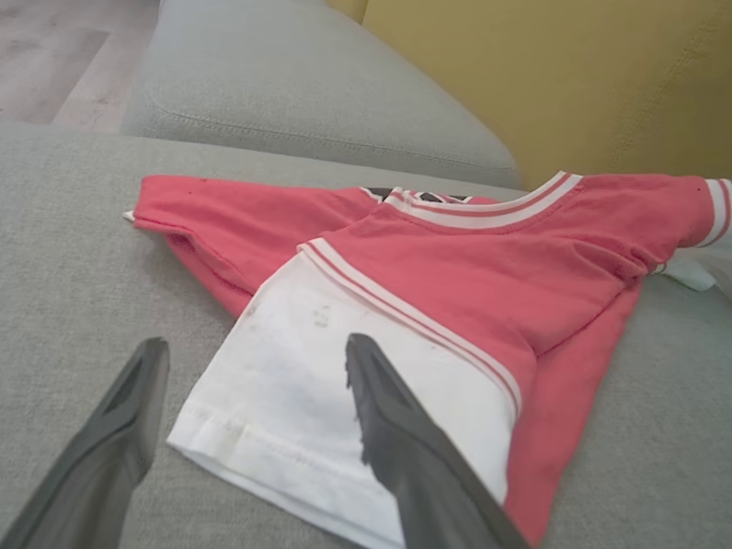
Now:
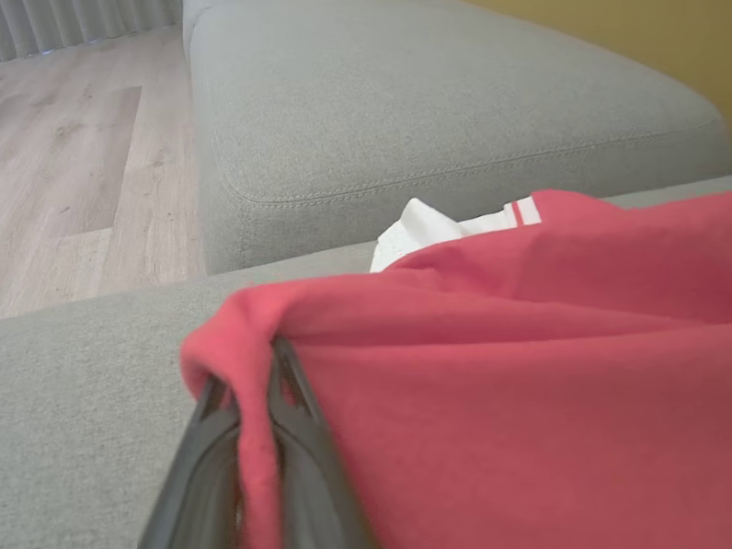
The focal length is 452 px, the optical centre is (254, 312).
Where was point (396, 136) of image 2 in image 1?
[286, 102]
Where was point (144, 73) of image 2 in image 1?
[116, 23]
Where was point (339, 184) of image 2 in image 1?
[232, 118]
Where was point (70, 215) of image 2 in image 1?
[1, 117]
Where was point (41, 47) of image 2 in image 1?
out of view
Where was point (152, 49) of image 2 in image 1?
[131, 6]
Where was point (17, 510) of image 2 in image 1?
out of view
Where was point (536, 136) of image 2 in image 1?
[382, 135]
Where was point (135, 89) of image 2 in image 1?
[102, 34]
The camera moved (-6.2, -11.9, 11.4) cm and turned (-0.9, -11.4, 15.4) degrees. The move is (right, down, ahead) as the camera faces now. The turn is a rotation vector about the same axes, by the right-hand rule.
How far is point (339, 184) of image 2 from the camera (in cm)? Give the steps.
Match in image 1: (232, 118)
Lens distortion: small
Without the rotation = (232, 118) rotated by (0.9, 11.4, -15.4) degrees = (269, 111)
Shift in y = 111 − 184 = -73 px
Pixels from centre = 111 − 312 = -201 px
Depth = (focal length × move down − pixels from centre × move ahead) ÷ shift = (452 × (-11.9) − (-201) × 11.4) ÷ (-73) = (-5378.8 − (-2291.4)) ÷ (-73) = -3087.4 ÷ (-73) = 42.3 cm
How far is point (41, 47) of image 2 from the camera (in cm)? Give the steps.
Match in image 1: out of view, so can't triangulate
Estimated depth ≈ 294.7 cm
